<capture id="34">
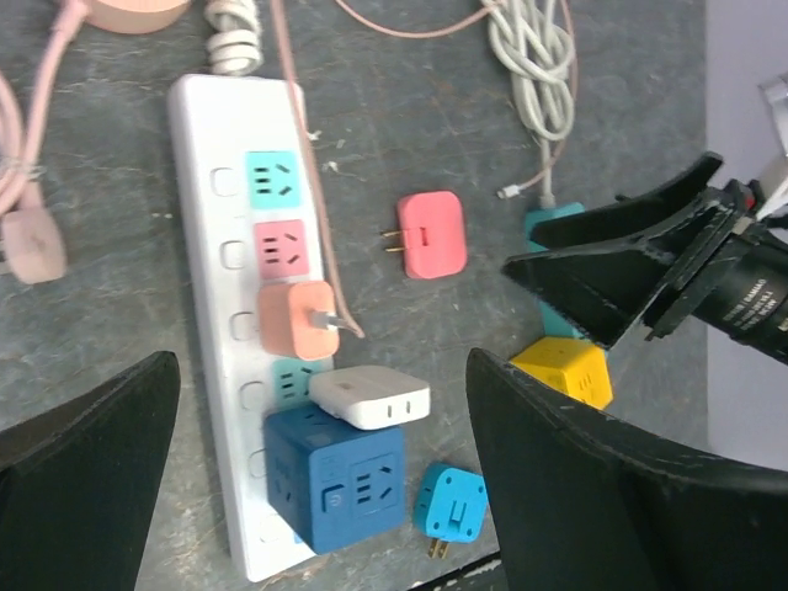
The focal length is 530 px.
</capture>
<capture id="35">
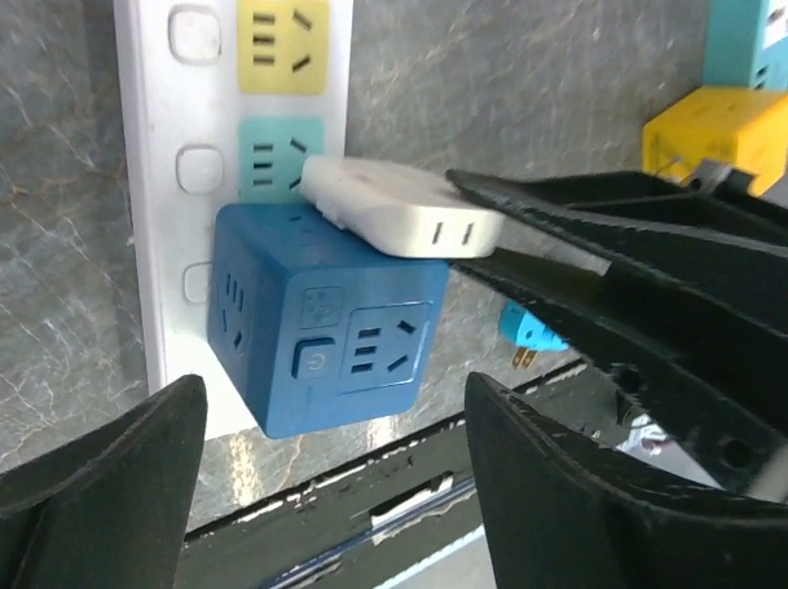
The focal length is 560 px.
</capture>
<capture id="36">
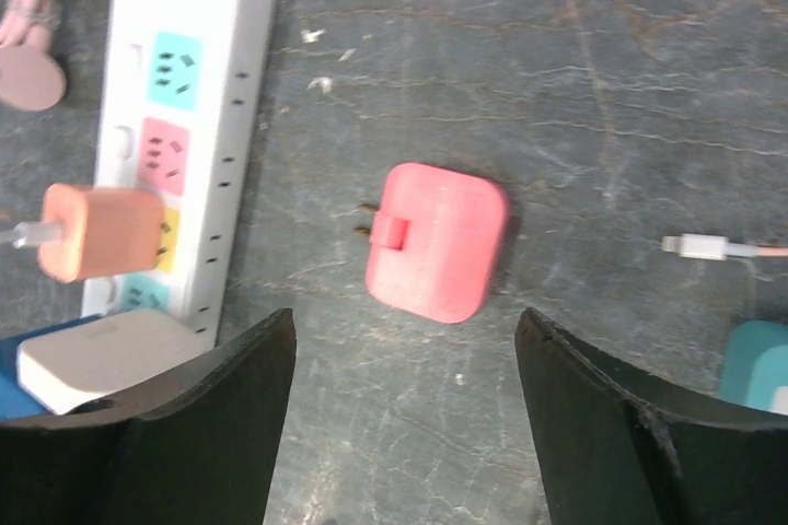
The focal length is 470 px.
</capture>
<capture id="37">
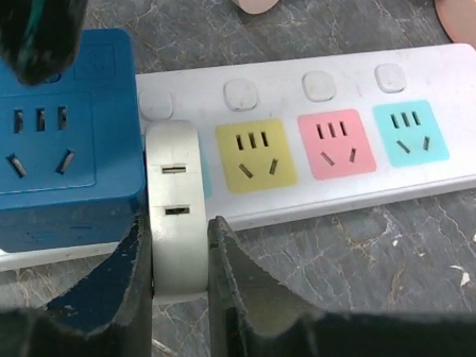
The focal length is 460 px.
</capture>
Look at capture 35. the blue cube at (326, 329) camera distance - 164 millimeters
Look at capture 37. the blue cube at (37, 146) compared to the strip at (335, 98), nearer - The blue cube
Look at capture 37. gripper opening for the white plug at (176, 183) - 16 millimeters
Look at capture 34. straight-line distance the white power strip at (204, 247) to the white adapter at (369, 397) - 124 millimeters
